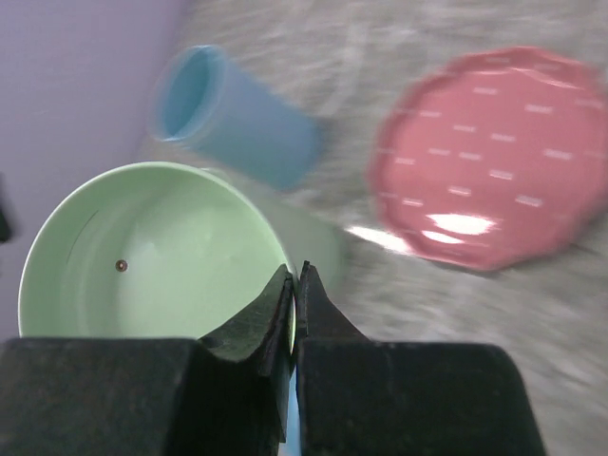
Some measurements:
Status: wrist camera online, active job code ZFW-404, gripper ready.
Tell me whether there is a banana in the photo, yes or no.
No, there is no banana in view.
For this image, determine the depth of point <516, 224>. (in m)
Approximately 0.292 m
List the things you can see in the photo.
Pale green cup, blue cups, pink plate, black gripper, grey surface
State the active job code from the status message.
ZFW-404
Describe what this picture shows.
A black gripper holds the rim of a pale green cup above a mottled grey surface, with a blue cup lying on its side and a pinkish-red patterned plate nearby.
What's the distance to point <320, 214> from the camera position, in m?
Approximately 0.428 m
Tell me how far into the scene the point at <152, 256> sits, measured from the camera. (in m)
Approximately 0.163 m
